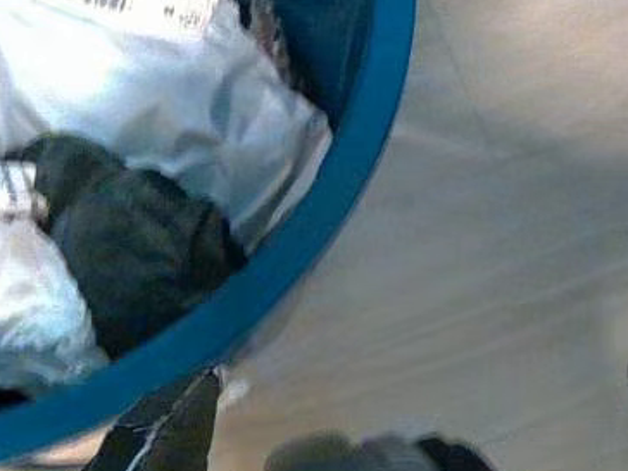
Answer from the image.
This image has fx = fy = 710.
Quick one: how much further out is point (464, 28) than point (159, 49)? Taking point (159, 49) as the reference, point (464, 28) is farther away by 21.9 cm.
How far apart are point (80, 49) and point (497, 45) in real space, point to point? Point (80, 49) and point (497, 45) sit about 34.5 cm from each other.
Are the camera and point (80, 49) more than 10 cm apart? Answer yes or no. yes
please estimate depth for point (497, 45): The scene depth at point (497, 45) is 56.7 cm.
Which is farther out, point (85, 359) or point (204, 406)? When point (85, 359) and point (204, 406) are compared by camera distance, the farther is point (85, 359).
